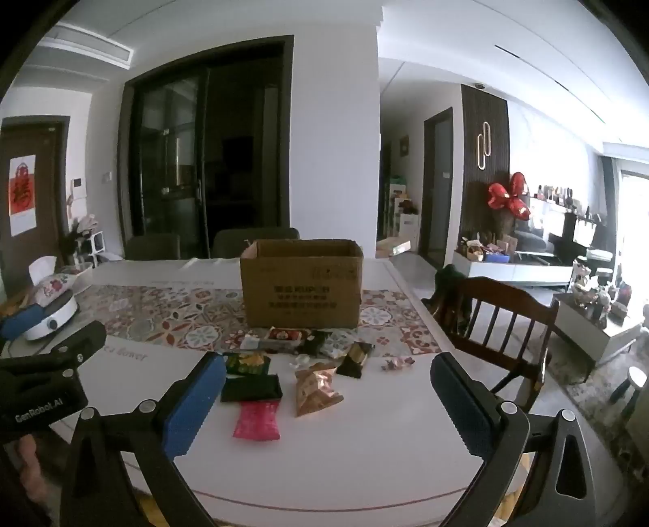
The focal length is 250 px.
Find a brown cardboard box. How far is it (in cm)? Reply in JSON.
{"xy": [296, 282], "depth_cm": 45.8}
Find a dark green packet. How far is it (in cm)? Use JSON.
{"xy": [359, 352], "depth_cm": 41.2}
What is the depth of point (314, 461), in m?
0.230
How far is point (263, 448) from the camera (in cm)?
24.2
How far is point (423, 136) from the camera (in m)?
3.096
